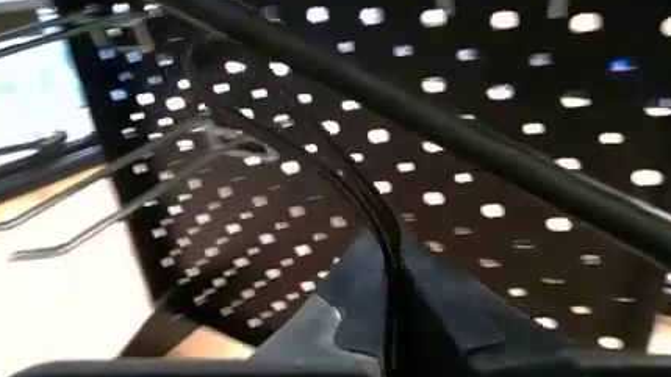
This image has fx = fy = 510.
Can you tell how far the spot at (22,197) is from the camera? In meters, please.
0.616 m.
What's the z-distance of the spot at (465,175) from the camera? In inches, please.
8.1 in.
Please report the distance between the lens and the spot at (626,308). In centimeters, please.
19.3 cm.
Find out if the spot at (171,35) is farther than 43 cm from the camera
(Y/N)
N.
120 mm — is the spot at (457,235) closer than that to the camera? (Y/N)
N.
